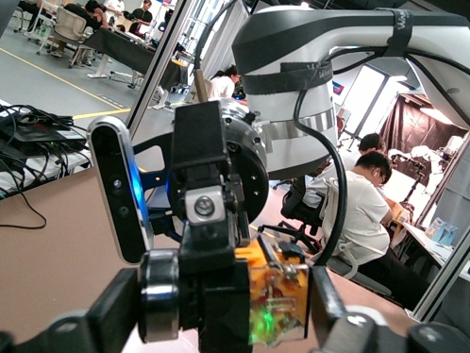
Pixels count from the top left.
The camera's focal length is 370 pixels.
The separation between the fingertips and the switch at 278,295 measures 1.3 inches.
